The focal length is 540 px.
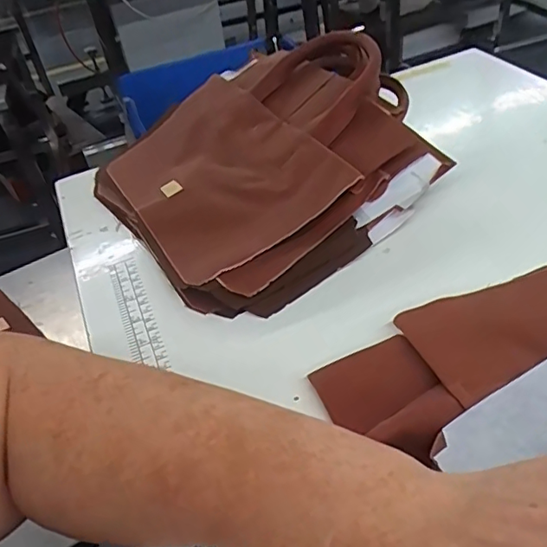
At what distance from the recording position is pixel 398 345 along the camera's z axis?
13.52 inches

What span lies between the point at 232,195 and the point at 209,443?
23.6 cm

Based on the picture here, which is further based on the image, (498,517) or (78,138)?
(78,138)

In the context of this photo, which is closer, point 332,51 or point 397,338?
point 397,338

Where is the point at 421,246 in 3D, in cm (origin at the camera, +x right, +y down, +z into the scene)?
(11.3, -2.1, 41.2)

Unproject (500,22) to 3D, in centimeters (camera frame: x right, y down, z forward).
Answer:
(85.5, -94.2, 203.1)

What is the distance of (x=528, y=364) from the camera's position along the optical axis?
1.001 feet

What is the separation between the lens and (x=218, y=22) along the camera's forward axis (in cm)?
159.0

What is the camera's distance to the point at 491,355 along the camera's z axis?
318 mm

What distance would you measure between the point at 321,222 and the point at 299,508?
22.7cm

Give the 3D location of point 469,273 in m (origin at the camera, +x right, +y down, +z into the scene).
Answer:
(0.150, 0.000, 0.413)

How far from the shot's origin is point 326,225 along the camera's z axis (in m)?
0.402

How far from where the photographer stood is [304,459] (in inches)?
9.11

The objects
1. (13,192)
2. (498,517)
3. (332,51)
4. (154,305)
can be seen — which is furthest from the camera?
(13,192)

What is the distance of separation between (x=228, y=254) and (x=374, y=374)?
13.5cm

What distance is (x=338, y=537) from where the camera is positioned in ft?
0.703

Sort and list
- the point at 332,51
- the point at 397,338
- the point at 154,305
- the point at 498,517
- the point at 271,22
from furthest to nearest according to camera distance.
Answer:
the point at 271,22, the point at 332,51, the point at 154,305, the point at 397,338, the point at 498,517

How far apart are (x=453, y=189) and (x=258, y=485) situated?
293 millimetres

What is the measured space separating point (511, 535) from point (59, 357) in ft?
0.720

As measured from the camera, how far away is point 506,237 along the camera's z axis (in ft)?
1.395

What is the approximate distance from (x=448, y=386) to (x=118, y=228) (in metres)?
0.307

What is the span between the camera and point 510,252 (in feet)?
1.384

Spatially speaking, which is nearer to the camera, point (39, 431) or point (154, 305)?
point (39, 431)
